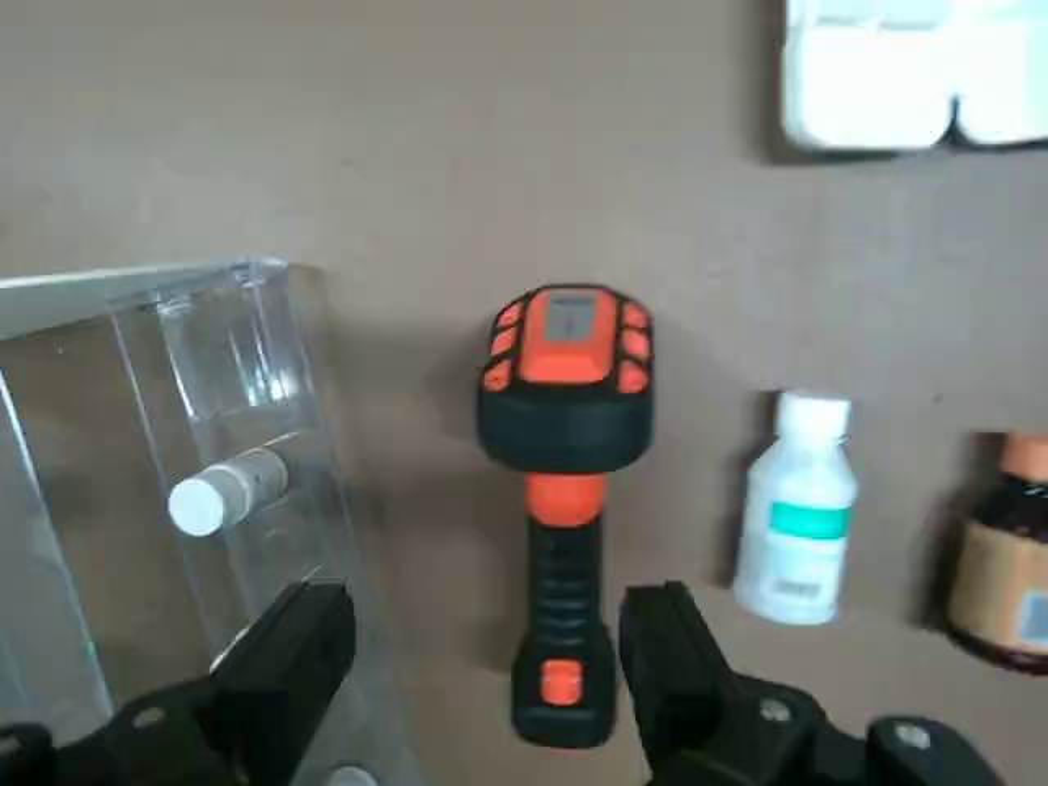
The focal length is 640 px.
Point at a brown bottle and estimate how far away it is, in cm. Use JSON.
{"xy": [1002, 559], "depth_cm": 26.8}
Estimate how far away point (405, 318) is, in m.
0.32
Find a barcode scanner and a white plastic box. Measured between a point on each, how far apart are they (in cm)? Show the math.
Barcode scanner: at (565, 493), depth ≈ 24.0 cm
White plastic box: at (917, 74), depth ≈ 25.7 cm
Gap in the image plane ≈ 22.3 cm
Depth gap = 25.7 - 24.0 = 1.7 cm
Total distance = sqrt(gap in the image plane^2 + depth gap^2) = sqrt(22.3^2 + 1.7^2) = 22.4 cm
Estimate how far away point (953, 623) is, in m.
0.29
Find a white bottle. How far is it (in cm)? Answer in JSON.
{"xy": [798, 513], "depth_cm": 26.9}
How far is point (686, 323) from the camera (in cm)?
30.1
